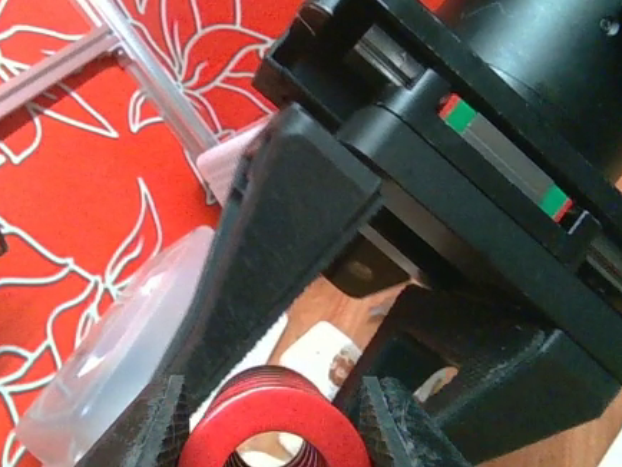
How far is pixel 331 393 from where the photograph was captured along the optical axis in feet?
1.469

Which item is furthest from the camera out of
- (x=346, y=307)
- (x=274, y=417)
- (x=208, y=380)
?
(x=346, y=307)

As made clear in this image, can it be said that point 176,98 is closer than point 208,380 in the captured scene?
No

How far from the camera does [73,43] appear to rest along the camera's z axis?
0.701m

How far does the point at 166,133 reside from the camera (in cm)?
80.7

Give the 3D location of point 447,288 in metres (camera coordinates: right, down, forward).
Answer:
(0.035, 0.014, 0.146)

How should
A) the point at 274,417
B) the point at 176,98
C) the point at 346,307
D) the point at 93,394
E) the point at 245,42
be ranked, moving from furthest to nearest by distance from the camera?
the point at 176,98, the point at 245,42, the point at 346,307, the point at 93,394, the point at 274,417

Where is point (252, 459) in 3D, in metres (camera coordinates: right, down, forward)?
(-0.049, 0.189, 0.473)

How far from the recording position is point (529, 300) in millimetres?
99

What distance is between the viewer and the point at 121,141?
744mm

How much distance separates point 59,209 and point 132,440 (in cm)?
65.8

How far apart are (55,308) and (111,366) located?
0.649 ft

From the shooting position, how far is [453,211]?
94 millimetres

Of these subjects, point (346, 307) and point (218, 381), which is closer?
point (218, 381)

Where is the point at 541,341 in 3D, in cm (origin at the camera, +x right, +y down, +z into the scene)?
(4.1, 1.9, 10.3)

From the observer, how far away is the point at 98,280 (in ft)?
2.228

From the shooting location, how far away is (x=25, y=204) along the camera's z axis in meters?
0.628

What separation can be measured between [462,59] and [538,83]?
0.020m

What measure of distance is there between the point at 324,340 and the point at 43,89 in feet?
1.550

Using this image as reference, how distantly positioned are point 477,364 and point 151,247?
68.1cm

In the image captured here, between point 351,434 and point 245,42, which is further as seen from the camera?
point 245,42

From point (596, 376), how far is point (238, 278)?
0.065 meters

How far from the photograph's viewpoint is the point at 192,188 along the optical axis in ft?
2.695
